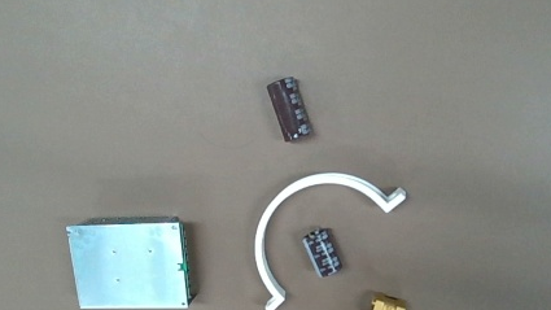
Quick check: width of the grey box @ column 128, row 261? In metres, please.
~0.132 m
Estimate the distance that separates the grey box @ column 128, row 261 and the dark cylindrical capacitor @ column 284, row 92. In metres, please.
~0.249 m
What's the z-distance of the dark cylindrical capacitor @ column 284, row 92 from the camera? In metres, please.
~0.505 m
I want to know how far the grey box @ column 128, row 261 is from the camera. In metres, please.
~0.556 m
